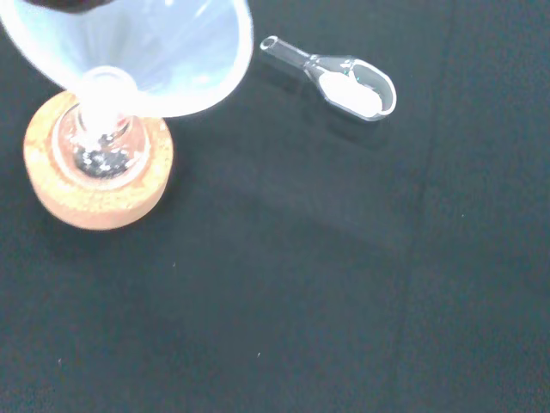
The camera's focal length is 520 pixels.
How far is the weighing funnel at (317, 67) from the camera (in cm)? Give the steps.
True size: about 10.9 cm
Edge pixels: (263, 40), (394, 106)
Size in the image = sqrt((394 - 263)^2 + (106 - 40)^2) = 147 px
Distance = focal length * true size / size in the image = 520 * 10.9 / 147 = 38.6 cm
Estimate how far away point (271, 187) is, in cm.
35.2
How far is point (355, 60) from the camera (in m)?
0.397
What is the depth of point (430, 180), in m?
0.395
